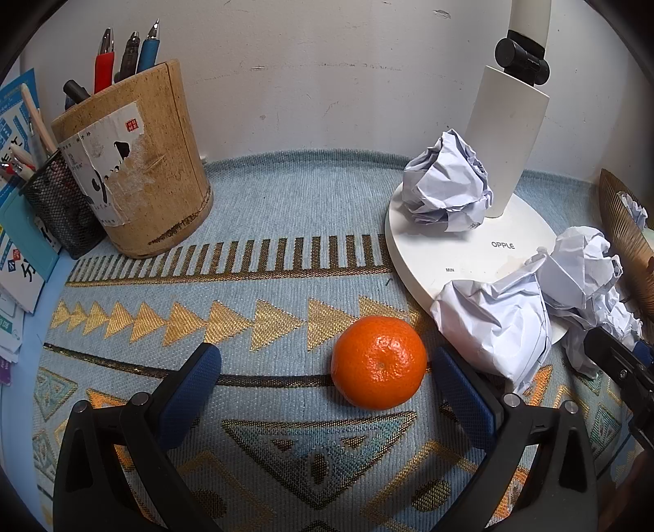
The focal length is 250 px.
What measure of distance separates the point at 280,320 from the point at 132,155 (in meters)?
0.164

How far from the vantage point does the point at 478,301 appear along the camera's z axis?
10.9 centimetres

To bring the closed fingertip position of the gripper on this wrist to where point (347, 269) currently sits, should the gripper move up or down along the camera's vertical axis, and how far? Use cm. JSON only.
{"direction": "up", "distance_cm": 3.7}

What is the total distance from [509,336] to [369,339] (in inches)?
2.94

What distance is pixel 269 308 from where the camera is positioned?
171 millimetres

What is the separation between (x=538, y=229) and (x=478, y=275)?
0.125 meters

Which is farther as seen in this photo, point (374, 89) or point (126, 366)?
point (374, 89)

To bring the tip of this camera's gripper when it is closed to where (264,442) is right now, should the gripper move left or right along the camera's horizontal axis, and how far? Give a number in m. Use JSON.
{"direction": "left", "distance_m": 0.034}

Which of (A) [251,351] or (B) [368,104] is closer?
(A) [251,351]

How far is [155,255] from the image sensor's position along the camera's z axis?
0.199 m

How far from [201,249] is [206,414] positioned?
13.9 cm

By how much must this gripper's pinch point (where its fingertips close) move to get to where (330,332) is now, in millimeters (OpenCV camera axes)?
(4, 4, 29)

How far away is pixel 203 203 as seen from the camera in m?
0.217

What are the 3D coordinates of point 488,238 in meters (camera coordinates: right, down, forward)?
(0.141, -0.030, 0.182)

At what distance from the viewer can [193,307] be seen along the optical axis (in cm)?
17.0

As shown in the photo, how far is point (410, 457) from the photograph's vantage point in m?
0.110

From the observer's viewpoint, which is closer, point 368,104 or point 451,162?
point 451,162

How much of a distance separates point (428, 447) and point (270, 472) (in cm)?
9.3

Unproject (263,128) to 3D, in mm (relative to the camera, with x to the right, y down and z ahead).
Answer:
(-65, -154, 232)

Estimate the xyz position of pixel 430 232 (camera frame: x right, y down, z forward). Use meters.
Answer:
(0.082, -0.031, 0.182)

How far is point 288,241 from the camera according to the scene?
0.680 feet

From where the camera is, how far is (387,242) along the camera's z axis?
0.191 meters

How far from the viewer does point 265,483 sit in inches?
4.03

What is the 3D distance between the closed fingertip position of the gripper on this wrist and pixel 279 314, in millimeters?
49

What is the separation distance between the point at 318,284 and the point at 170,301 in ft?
0.391
